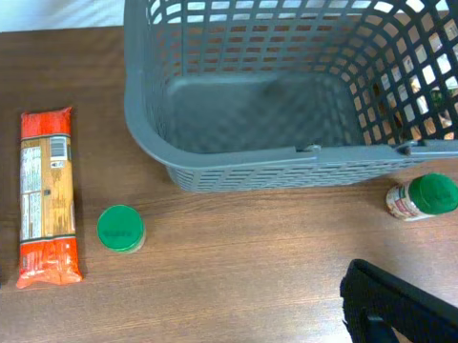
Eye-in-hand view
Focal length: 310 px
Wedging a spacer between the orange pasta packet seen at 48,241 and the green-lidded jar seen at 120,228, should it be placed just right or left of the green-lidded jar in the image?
left
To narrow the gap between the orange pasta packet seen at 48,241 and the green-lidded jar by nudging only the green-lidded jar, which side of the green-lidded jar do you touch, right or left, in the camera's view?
right
